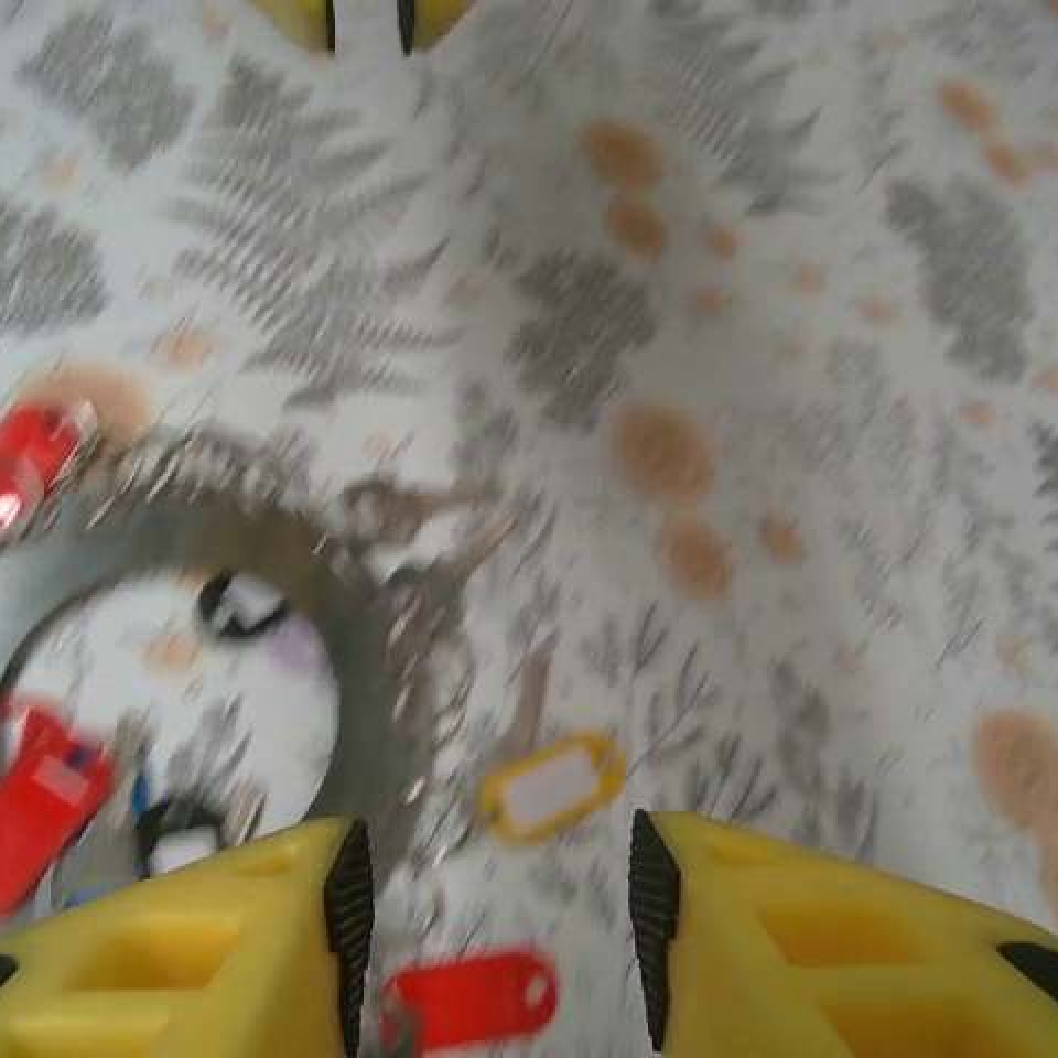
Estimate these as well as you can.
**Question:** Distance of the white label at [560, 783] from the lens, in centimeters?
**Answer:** 25.5 centimeters.

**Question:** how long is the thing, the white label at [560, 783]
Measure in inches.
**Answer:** 1.2 inches.

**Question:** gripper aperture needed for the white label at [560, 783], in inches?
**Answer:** 0.6 inches.

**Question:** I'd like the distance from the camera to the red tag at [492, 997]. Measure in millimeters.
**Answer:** 227 millimeters.

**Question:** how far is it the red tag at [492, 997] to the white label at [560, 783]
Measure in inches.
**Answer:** 2.4 inches.

